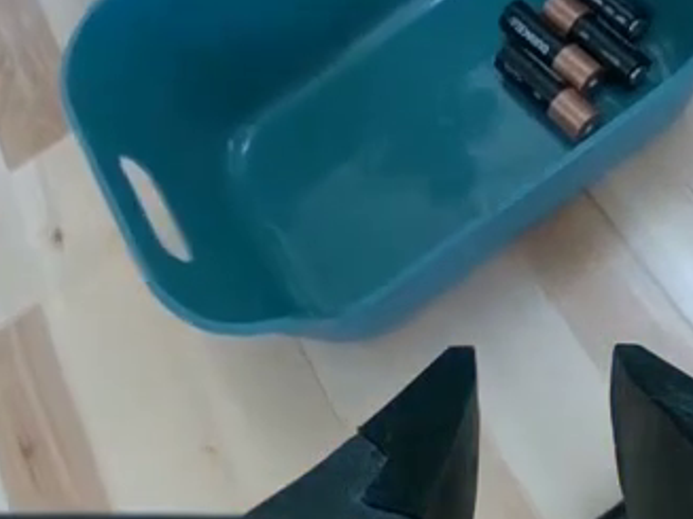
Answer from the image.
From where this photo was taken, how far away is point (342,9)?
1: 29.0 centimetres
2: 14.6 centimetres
1
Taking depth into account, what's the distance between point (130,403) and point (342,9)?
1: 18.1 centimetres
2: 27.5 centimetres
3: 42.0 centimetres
1
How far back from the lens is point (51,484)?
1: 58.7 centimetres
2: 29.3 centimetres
2
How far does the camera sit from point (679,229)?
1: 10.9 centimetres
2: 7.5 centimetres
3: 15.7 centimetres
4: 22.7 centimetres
4
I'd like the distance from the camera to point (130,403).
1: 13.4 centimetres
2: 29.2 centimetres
2
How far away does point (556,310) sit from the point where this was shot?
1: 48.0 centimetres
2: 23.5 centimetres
2
